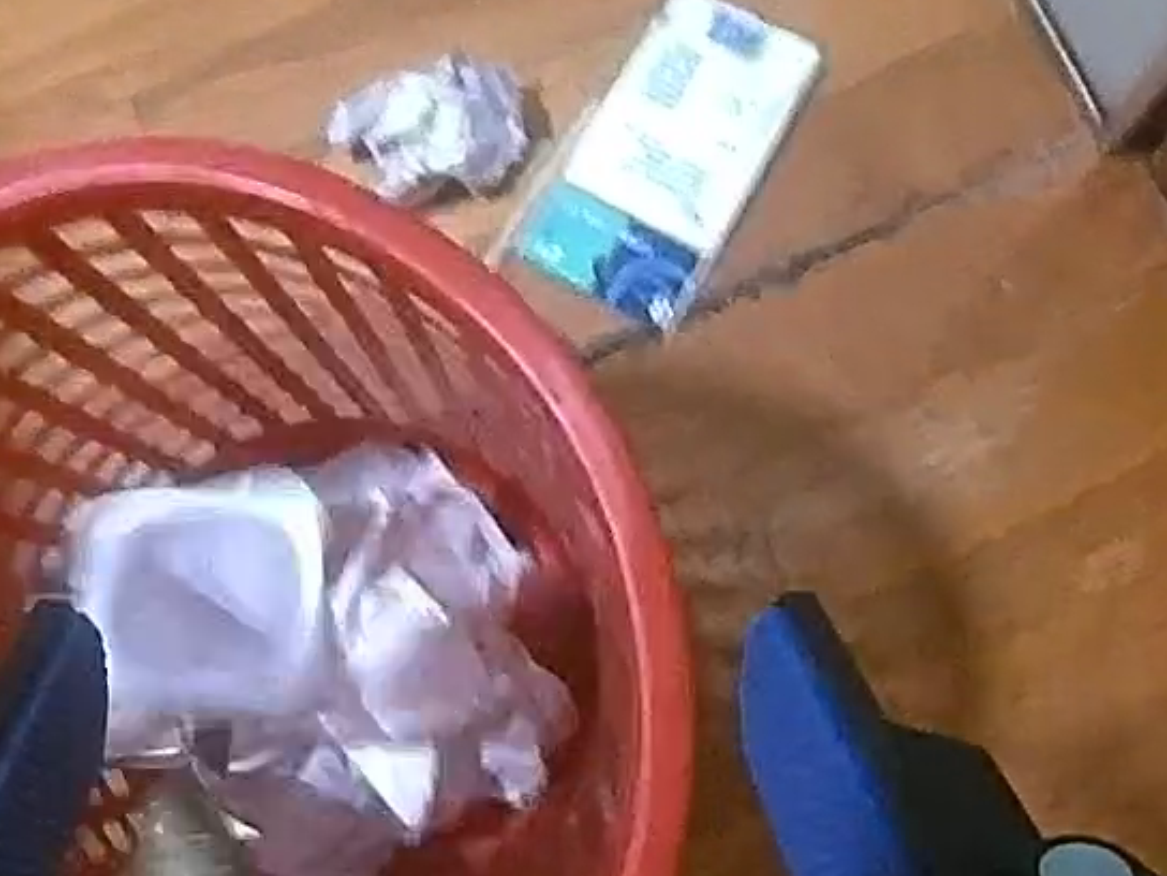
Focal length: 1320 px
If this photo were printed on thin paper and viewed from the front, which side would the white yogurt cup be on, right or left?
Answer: Left.
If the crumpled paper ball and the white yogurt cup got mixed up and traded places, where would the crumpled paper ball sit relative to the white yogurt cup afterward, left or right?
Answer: Left.
